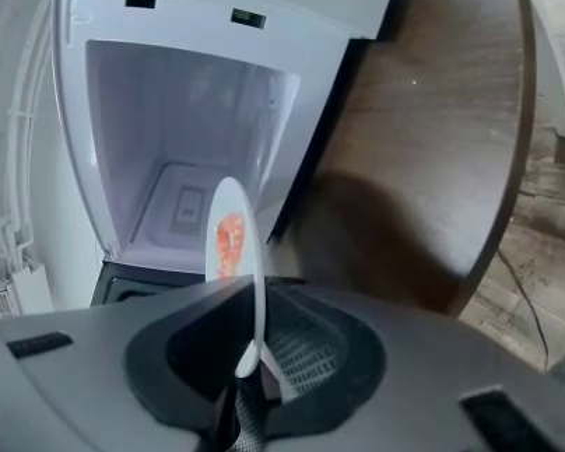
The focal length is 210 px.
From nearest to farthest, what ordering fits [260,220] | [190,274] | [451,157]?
[451,157], [260,220], [190,274]

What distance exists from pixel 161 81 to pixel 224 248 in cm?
33.9

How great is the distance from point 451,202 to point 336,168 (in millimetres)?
103

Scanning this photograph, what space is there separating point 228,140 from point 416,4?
1.351 feet

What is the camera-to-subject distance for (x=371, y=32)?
0.096 meters

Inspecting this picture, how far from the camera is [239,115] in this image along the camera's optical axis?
0.377 meters

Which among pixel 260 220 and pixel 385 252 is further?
pixel 260 220

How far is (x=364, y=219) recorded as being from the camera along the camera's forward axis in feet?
0.482

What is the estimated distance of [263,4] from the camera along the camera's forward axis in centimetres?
8.5

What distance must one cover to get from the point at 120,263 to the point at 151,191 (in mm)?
151

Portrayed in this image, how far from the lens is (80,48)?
7.7 centimetres

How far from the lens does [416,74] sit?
94mm

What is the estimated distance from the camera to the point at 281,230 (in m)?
0.292

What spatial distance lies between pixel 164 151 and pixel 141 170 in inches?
4.59

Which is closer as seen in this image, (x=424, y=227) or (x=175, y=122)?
(x=424, y=227)

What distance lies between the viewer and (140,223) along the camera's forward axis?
0.995 ft

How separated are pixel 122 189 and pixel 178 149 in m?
0.220

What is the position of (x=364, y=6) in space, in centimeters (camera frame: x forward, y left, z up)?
(8.1, -5.5, 12.6)

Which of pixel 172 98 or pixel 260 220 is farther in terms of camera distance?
pixel 172 98

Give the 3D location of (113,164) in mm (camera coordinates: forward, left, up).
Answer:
(187, 189, 60)

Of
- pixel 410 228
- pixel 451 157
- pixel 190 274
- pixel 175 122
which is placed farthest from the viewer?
pixel 175 122

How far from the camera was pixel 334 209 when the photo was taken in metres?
0.180

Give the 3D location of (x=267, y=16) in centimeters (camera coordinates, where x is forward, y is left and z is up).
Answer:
(9.7, 0.6, 13.8)
